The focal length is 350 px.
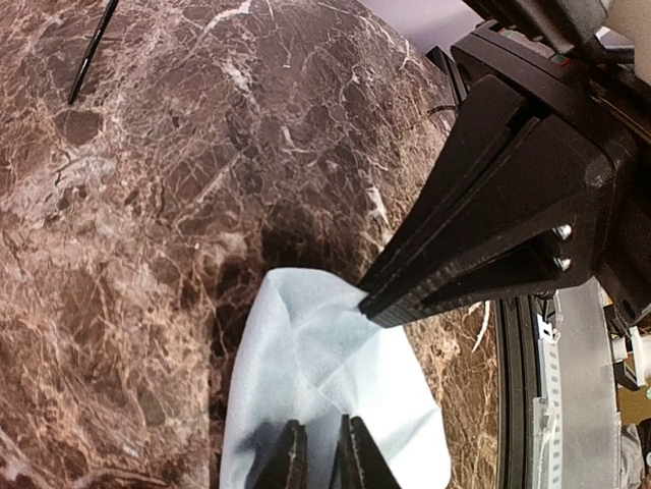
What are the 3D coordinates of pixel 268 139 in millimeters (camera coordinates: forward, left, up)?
(142, 21, 45)

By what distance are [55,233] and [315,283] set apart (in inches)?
3.11

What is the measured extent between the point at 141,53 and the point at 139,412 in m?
0.134

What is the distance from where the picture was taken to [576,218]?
0.066 meters

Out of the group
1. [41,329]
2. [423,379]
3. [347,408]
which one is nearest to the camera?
[41,329]

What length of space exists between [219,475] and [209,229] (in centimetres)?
7.7

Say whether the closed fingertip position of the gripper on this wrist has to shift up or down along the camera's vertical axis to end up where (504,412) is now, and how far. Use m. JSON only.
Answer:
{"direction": "down", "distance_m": 0.048}

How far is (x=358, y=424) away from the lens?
8.4 cm

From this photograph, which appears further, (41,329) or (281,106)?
(281,106)

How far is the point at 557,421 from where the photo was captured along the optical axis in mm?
219

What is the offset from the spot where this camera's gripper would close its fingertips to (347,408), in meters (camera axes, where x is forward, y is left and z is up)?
(0.019, -0.008, -0.002)

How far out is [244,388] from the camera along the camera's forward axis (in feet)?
0.298

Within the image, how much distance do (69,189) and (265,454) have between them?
9.8 cm

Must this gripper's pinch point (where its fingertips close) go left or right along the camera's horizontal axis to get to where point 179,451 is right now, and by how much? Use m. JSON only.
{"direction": "left", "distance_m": 0.040}

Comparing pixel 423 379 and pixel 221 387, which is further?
pixel 423 379

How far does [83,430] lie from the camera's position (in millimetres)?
67

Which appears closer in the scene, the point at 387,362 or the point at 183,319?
the point at 183,319

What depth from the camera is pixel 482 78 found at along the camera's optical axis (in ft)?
0.276

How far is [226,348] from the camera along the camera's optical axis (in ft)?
0.327

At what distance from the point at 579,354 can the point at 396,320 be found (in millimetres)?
349

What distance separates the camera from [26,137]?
0.081 metres

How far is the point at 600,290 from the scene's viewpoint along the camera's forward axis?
0.517 m

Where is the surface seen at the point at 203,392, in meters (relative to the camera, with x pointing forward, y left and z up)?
(0.090, 0.032, -0.042)

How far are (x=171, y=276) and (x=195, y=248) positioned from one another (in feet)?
0.042

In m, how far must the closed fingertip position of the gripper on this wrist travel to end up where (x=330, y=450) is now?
0.013

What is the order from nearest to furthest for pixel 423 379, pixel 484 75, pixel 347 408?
pixel 484 75 → pixel 347 408 → pixel 423 379

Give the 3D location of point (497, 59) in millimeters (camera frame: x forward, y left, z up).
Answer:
(82, -53, 54)
